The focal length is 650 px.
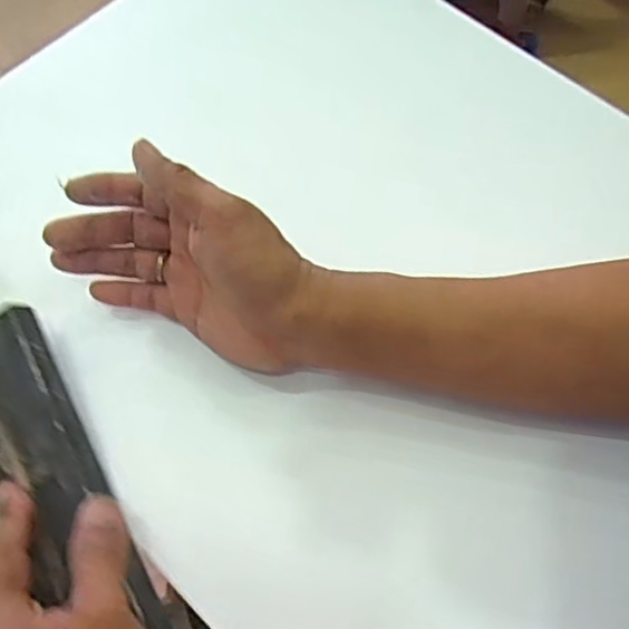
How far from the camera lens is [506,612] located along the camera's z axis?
321 millimetres

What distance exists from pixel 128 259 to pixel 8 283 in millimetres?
101

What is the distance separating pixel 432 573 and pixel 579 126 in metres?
0.344

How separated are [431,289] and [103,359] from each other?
0.702 ft

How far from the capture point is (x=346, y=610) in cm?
33.7

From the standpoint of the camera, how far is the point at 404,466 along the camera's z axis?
36.6cm

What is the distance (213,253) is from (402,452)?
0.153m

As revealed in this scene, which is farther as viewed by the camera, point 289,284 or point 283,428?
point 283,428

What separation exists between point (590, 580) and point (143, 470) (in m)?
0.257

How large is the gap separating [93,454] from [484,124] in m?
0.373

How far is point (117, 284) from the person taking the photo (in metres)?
0.424

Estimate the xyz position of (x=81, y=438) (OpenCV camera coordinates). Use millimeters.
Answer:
(-130, 73, 386)

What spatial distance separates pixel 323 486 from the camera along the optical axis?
36.7 cm

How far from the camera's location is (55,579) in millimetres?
371

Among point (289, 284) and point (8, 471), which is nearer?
point (289, 284)

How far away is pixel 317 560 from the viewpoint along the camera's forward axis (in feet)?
1.153

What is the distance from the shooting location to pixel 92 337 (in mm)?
435

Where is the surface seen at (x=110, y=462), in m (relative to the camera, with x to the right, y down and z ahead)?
(-0.115, 0.087, 0.386)

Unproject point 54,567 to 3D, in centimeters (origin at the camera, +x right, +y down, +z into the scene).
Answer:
(-14.3, 14.3, 37.3)

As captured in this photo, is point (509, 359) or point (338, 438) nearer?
point (509, 359)

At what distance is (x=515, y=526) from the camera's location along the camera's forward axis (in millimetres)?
341
